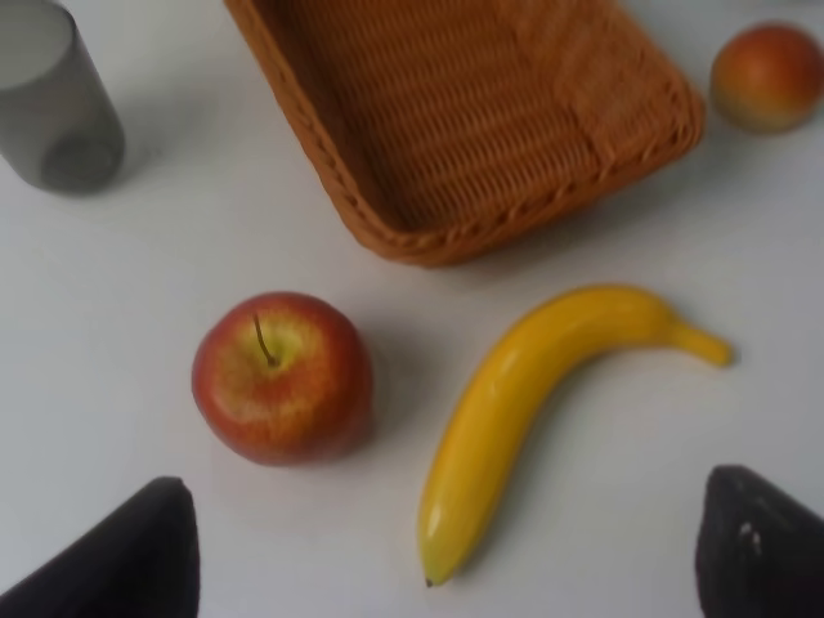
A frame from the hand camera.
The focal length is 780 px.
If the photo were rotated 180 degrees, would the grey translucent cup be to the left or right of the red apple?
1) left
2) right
2) right
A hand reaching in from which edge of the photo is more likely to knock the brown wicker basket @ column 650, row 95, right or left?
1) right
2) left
1) right
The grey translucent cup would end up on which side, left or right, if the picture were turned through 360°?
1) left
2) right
1) left
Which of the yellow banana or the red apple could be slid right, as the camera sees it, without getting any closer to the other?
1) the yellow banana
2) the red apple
1) the yellow banana
